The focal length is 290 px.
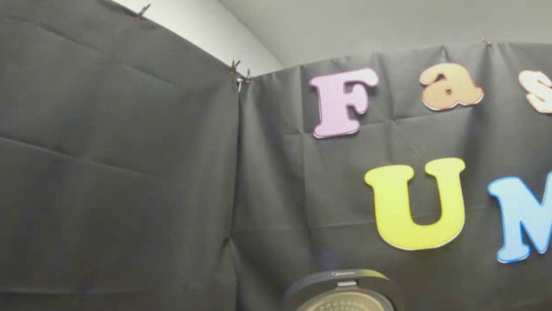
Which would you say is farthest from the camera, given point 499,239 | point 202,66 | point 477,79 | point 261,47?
point 261,47

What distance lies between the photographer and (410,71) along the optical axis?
1118 millimetres

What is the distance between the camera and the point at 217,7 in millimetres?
2297

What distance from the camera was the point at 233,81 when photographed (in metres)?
1.511

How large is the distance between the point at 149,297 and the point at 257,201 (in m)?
0.602

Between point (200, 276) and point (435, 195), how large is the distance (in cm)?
89.9

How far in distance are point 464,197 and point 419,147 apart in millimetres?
271

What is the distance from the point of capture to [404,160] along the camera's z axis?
3.152 feet

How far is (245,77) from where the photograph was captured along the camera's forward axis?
153.5 cm

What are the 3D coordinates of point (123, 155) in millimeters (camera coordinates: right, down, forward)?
(-498, -12, 836)

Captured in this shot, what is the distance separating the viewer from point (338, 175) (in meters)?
1.050

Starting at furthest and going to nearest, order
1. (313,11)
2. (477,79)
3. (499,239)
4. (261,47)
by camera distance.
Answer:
(261,47) → (313,11) → (477,79) → (499,239)

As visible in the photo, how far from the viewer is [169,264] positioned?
0.837 meters

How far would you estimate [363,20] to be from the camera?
2.492m

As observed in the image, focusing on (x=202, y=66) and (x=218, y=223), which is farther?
(x=202, y=66)

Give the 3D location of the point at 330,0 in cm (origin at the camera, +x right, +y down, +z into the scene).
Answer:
(46.4, -169.5, 230.2)

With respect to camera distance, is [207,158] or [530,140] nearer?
[530,140]

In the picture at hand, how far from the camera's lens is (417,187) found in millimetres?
894

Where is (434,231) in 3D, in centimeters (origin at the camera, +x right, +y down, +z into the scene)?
(51.4, 27.3, 78.8)

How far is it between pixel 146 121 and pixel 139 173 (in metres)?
0.222

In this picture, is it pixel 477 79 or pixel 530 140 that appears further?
pixel 477 79

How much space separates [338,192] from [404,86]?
1.957ft

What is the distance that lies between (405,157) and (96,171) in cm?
104.0
